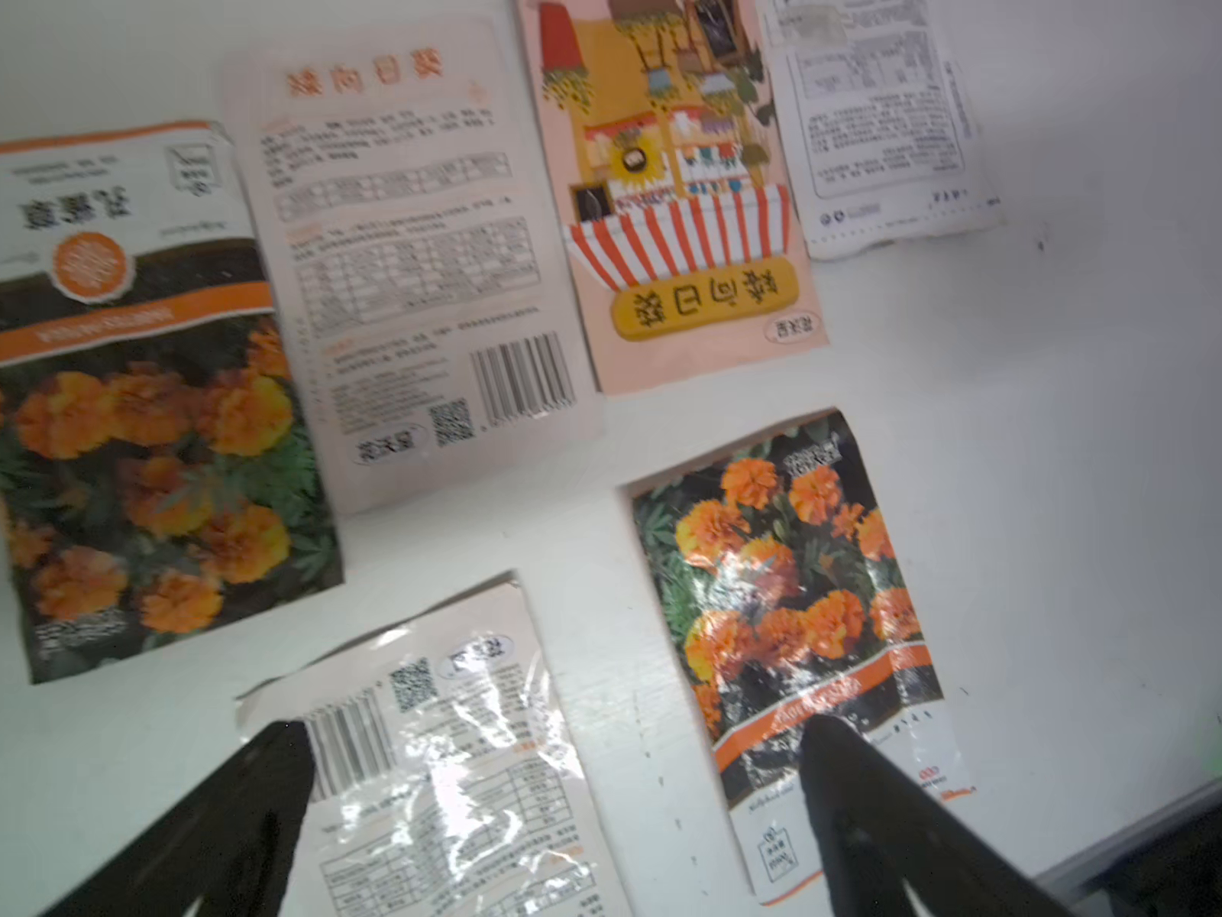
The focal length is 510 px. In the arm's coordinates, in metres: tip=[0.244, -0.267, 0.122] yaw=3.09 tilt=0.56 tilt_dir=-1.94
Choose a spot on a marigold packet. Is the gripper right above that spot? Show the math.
Marigold packet: at (79, 253)
Going straight down, the gripper lands at: (503, 604)
Offset right in the picture ≈ -0.154 m
Offset up in the picture ≈ 0.125 m
Picture right, in the arm's axes = (cos(yaw), sin(yaw)) = (cos(3.09), sin(3.09)) = (-0.999, 0.052)
Picture up, in the arm's axes = (-sin(yaw), cos(yaw)) = (-0.052, -0.999)
Move = offset right * picture right + offset up * picture up = -0.154 * (-0.999, 0.052) + 0.125 * (-0.052, -0.999) = (0.147, -0.133) m
Target = tip + move = (0.244, -0.267) + (0.147, -0.133) = (0.391, -0.400) m
Distance to move = sqrt(0.147^2 + (-0.133)^2) = 0.198 m
Lined up (within 0.02 m)? 0.198 >= 0.02, so no
